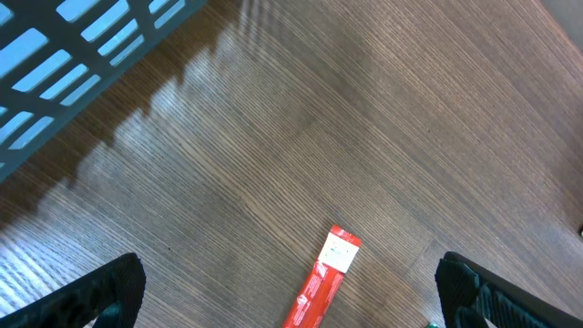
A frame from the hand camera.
- how far do the fingers have to go forward to get to the red packet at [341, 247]
Use centimetres. Round it. Digits only.
= 13
- Say whether the arm needs to shift left or right to align with the red packet.
= right
